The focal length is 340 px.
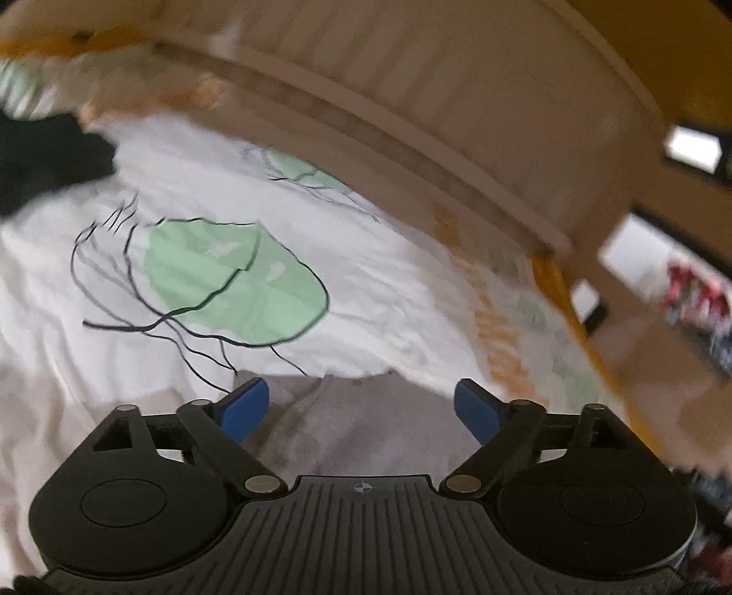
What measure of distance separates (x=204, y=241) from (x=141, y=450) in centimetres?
37.1

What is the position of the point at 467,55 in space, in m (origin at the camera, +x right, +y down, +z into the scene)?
(0.357, -0.848, 0.875)

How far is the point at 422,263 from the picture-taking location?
65.0cm

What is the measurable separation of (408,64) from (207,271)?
3.302 feet

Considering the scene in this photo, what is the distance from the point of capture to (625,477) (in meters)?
0.050

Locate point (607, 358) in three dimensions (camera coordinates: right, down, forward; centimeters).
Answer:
(80.0, 16.5, 88.6)

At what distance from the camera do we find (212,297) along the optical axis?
1.016 feet

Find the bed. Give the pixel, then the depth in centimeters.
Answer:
(389, 293), 51.7 centimeters

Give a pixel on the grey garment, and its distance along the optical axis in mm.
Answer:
[366, 426], 258 mm

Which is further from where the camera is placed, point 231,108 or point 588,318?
point 588,318

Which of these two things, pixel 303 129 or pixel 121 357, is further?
pixel 303 129

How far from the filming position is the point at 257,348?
0.297m

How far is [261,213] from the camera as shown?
19.91 inches

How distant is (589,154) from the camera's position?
3.351 ft

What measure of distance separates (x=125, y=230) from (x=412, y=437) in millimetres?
359

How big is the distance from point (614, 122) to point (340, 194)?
1195 mm

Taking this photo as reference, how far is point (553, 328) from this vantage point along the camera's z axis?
2.676ft

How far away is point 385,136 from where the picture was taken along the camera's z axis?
1.041 meters

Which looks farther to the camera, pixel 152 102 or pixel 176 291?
pixel 152 102
